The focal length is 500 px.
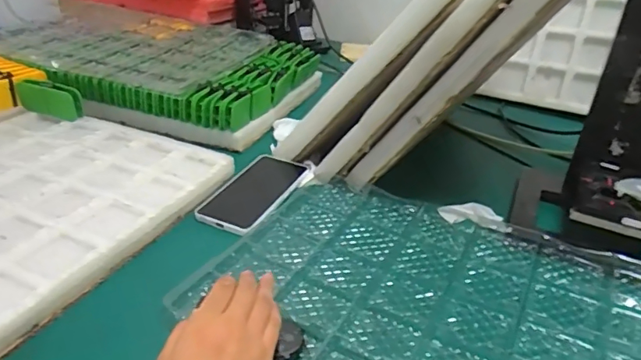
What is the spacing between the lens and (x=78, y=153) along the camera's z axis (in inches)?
25.85

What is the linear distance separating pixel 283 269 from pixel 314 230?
0.074 metres

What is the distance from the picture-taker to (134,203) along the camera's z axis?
1.818ft

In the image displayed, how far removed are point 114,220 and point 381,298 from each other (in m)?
0.294

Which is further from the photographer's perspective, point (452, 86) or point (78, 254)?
point (452, 86)

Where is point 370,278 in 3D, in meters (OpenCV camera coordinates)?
(0.051, 0.102, 0.518)

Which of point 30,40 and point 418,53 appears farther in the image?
point 30,40

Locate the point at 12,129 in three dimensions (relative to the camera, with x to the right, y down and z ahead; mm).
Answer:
(-434, -71, 693)

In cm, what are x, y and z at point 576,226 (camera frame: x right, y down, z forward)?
(29.3, 5.3, 56.9)

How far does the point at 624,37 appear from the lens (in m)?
0.575

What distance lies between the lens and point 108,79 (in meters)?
0.761

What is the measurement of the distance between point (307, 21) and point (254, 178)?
2.015ft

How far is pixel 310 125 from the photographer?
653 mm

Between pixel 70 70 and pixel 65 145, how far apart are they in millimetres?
172

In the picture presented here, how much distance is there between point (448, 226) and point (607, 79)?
0.269 metres

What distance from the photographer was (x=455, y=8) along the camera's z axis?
19.48 inches

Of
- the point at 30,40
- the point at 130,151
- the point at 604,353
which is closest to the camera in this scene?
the point at 604,353

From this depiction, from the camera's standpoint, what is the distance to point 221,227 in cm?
57.3

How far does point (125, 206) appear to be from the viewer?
552 mm

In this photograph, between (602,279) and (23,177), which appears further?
(23,177)

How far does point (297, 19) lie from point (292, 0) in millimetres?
65

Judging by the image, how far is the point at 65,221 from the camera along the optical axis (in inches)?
20.55

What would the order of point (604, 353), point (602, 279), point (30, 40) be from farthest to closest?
1. point (30, 40)
2. point (602, 279)
3. point (604, 353)
